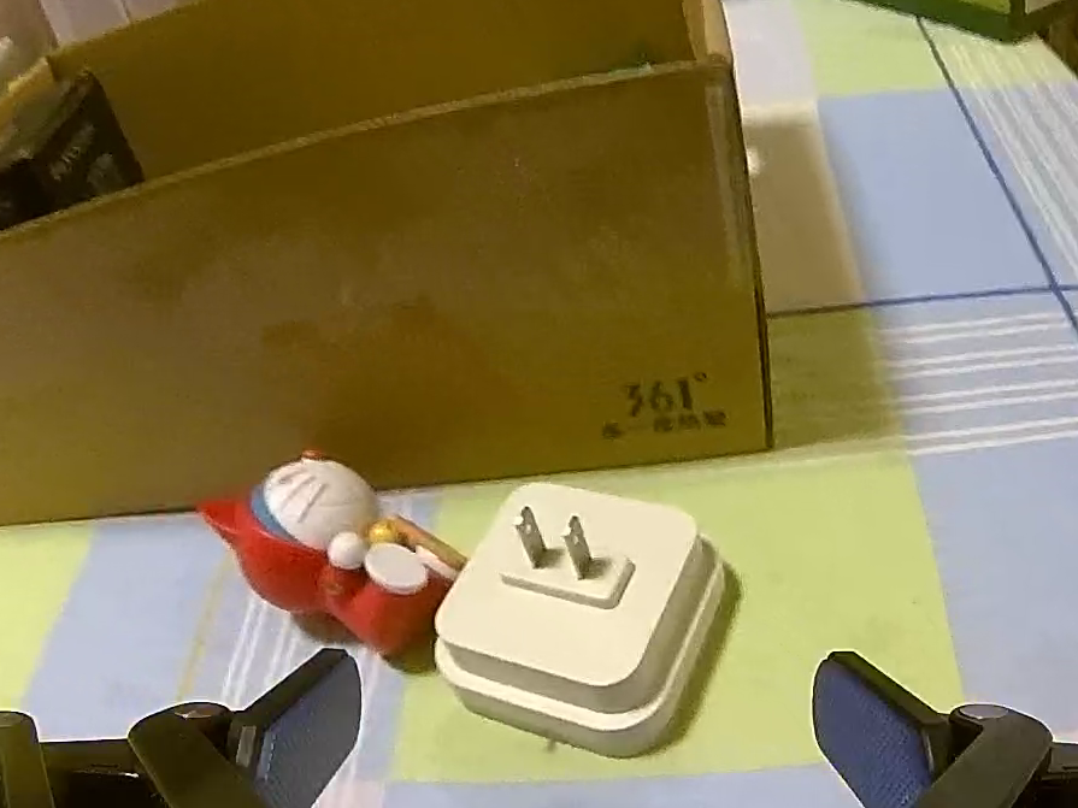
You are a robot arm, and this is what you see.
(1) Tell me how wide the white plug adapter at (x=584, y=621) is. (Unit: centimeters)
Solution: approximately 6.5 centimeters
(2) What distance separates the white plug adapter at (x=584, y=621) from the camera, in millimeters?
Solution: approximately 211 millimeters
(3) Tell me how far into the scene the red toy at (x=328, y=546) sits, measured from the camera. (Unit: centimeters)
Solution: approximately 23.5 centimeters
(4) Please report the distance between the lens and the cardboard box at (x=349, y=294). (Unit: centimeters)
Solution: approximately 23.2 centimeters
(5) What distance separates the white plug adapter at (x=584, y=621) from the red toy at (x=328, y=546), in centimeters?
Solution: approximately 7.4 centimeters
